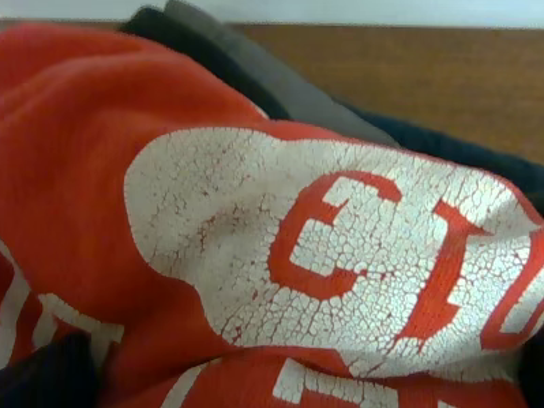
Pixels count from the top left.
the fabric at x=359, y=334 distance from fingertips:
0.030 m
